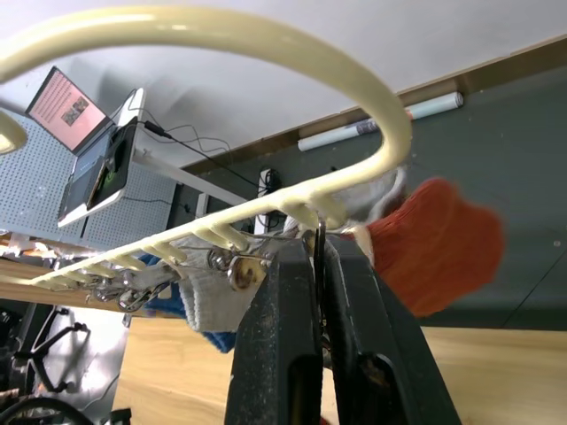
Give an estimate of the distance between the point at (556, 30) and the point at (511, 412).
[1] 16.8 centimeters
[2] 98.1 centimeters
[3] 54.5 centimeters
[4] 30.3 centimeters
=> 2
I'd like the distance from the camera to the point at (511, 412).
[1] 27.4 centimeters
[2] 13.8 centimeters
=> 1
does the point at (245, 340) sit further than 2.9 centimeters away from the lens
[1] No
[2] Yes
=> 2
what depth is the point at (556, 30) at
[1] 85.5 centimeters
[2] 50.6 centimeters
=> 1
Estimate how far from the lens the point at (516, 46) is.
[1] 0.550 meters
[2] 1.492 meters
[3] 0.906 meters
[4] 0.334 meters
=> 3
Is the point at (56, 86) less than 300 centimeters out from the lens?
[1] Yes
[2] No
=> 1
